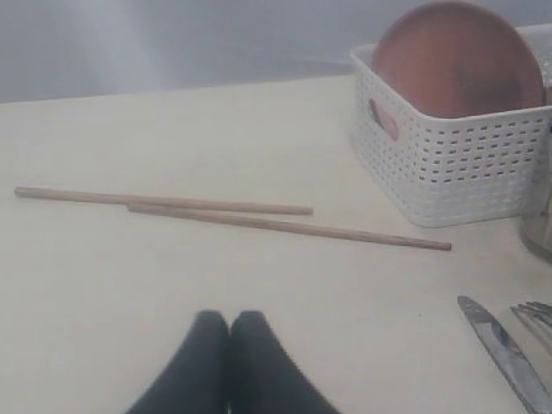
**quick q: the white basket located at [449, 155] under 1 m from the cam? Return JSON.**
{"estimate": true}

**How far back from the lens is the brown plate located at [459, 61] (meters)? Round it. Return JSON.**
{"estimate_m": 0.49}

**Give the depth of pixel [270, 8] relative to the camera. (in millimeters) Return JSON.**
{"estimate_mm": 720}

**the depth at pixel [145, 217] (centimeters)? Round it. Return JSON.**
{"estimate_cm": 47}

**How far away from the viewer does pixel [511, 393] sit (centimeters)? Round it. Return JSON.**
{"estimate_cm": 34}

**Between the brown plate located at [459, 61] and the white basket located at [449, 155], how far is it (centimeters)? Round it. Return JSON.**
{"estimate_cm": 9}

